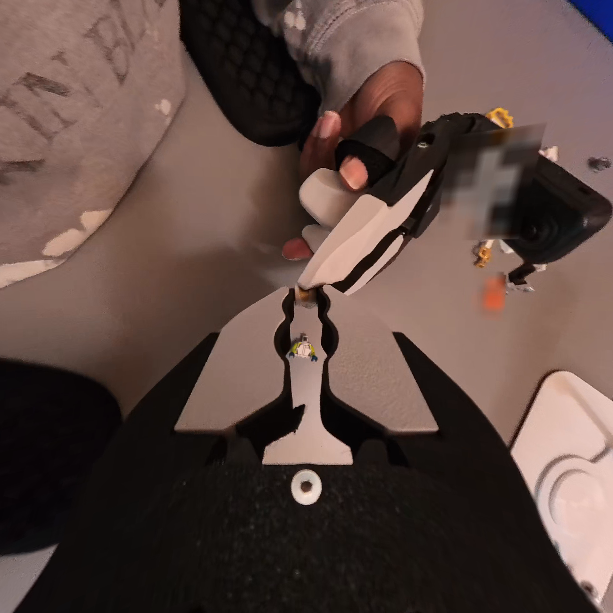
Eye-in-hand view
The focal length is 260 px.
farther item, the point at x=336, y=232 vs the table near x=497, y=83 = The table near x=497, y=83.
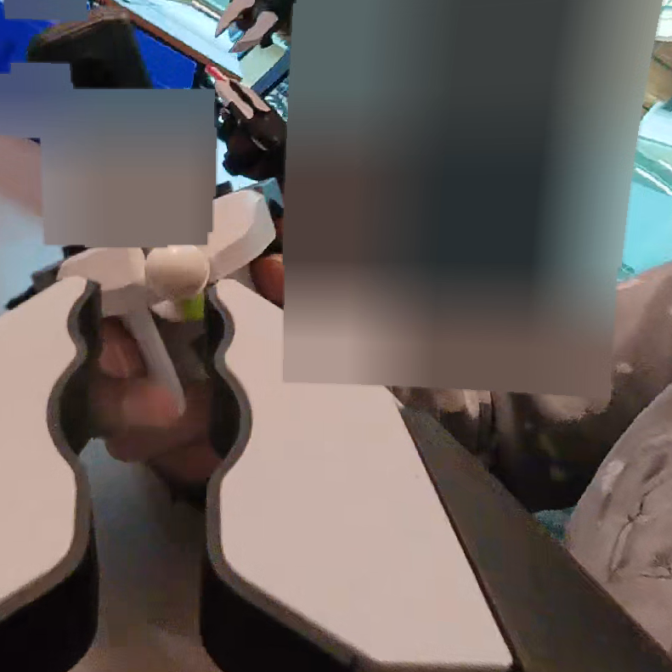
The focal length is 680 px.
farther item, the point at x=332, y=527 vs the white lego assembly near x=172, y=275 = The white lego assembly near x=172, y=275.
